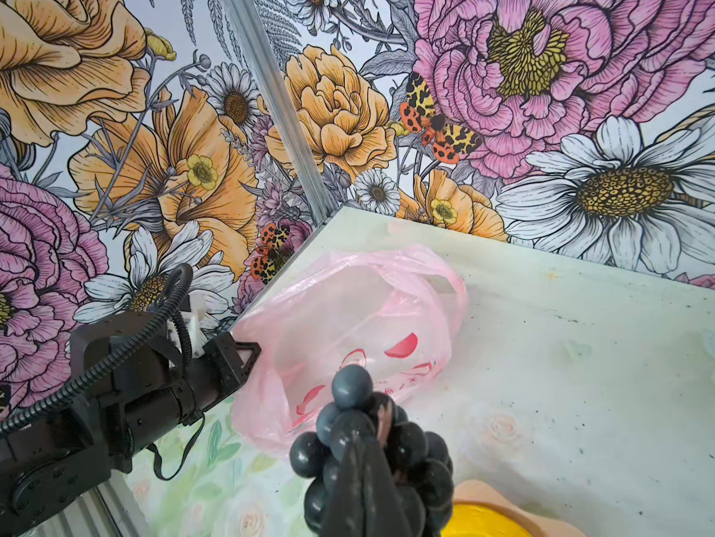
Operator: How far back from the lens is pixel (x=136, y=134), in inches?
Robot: Close to 19.4 inches.
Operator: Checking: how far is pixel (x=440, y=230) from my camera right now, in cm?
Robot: Depth: 66.5 centimetres.
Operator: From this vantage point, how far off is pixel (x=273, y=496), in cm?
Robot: Depth: 41.5 centimetres.
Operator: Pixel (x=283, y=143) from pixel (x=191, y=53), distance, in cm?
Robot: Roughly 23.1 centimetres in a straight line.
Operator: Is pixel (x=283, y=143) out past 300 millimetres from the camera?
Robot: yes
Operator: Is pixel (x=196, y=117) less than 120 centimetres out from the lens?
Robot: yes
